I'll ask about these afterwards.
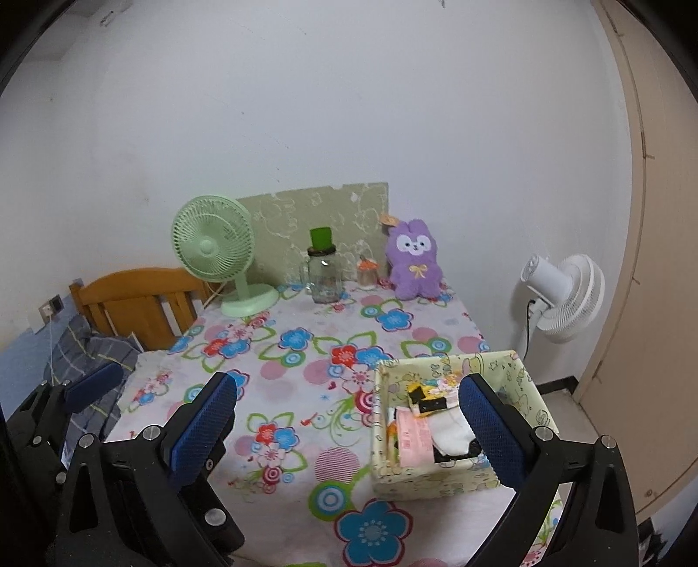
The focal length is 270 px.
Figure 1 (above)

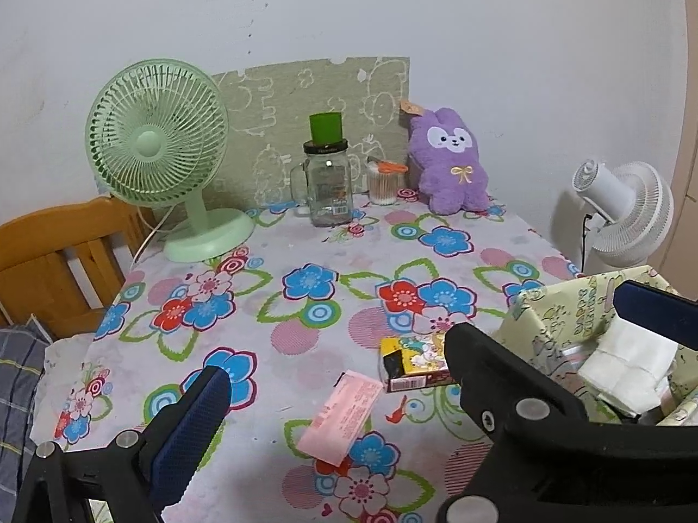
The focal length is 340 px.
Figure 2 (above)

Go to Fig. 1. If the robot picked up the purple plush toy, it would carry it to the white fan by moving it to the right in the frame.
